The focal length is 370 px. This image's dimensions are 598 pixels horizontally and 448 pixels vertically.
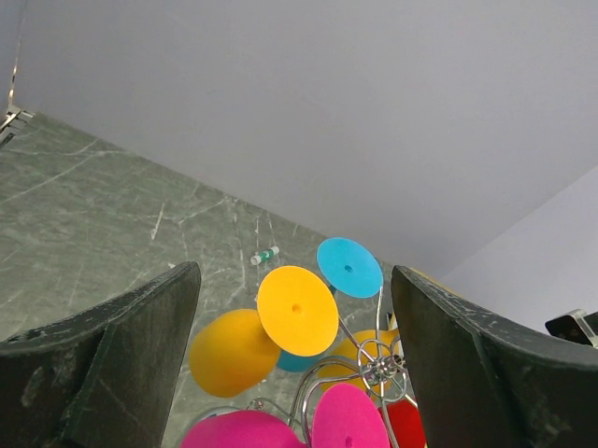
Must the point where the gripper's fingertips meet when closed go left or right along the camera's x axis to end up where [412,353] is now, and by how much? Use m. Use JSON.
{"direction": "right", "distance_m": 0.037}

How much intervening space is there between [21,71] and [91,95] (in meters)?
0.12

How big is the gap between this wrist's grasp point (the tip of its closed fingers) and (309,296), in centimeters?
16.1

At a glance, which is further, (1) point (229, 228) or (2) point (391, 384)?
(1) point (229, 228)

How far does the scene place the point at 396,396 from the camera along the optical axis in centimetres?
31.5

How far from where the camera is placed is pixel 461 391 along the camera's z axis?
86mm

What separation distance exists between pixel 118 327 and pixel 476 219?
107.7cm

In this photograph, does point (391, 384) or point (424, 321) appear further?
point (391, 384)

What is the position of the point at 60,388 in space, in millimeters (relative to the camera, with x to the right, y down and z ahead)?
(-43, 30, 66)

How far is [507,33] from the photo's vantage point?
0.67m

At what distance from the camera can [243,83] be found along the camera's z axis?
2.340ft

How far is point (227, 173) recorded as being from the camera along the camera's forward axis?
0.86 meters

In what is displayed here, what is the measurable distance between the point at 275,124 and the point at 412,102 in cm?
29.1

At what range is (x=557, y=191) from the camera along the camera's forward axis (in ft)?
3.14

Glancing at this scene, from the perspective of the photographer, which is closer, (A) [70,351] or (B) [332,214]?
(A) [70,351]

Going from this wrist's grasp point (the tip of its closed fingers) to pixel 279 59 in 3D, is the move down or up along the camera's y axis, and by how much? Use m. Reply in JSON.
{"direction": "up", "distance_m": 0.333}

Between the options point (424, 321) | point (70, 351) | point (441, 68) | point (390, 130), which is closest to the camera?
point (70, 351)

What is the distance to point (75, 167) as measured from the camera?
0.68 meters

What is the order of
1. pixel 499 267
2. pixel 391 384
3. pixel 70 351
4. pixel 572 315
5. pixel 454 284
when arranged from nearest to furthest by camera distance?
pixel 70 351
pixel 391 384
pixel 572 315
pixel 499 267
pixel 454 284

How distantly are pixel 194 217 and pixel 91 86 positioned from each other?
1.049ft

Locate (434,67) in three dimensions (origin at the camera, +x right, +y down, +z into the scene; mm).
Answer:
(268, -311, 710)

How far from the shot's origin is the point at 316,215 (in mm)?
973

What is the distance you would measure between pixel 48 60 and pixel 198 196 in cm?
37.1

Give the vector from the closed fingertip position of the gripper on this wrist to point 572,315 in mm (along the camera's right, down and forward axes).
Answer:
(310, 83, 261)

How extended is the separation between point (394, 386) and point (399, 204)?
69.7 centimetres

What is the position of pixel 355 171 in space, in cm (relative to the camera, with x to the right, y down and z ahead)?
(13.8, -13.3, 87.9)

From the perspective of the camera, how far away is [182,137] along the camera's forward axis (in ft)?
2.58
